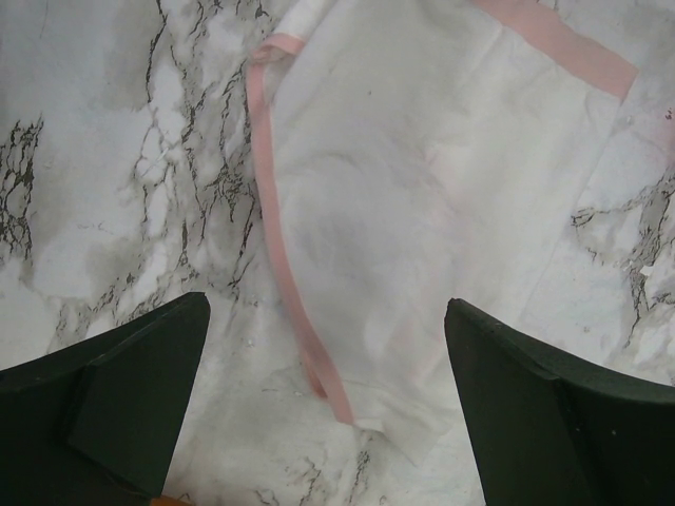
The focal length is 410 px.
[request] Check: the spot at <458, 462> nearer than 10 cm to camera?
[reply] no
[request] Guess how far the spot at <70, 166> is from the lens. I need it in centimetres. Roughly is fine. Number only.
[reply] 18
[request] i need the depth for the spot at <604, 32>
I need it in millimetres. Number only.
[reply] 200
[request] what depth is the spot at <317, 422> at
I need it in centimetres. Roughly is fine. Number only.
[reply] 22
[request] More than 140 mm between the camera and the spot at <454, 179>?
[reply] yes
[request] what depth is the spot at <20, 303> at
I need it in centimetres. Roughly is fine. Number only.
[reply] 19
